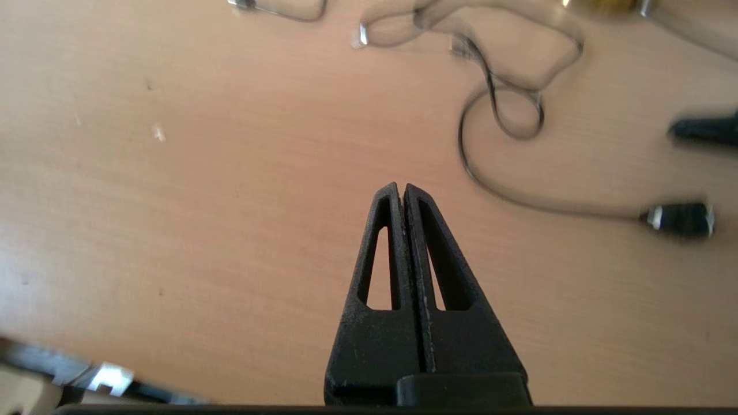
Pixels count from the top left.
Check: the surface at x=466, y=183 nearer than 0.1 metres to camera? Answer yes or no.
no
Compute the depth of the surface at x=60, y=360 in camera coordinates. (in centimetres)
I'd say 24.5 centimetres.
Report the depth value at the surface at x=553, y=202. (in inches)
Roughly 11.8 inches from the viewpoint.
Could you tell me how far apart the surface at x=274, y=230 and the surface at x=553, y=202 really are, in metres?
0.223 metres
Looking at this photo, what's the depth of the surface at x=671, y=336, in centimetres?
Somewhere near 25.2 centimetres.
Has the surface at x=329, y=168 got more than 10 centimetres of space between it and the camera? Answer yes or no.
yes
